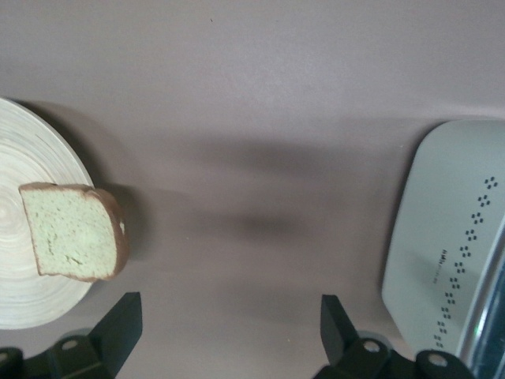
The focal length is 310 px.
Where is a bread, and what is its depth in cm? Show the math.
Position in the image: (76, 223)
Edges: (67, 185), (86, 281)
Apparent span = √((86 − 67)² + (281 − 185)²) = 98 px
True span ≈ 11.3 cm
Distance = focal length × true span ÷ apparent span = 310 × 11.3 ÷ 98 = 35.7 cm
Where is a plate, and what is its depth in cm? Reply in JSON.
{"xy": [35, 154], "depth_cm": 36.5}
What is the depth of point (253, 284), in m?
0.407
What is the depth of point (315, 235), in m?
0.384
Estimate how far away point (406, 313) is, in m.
0.307
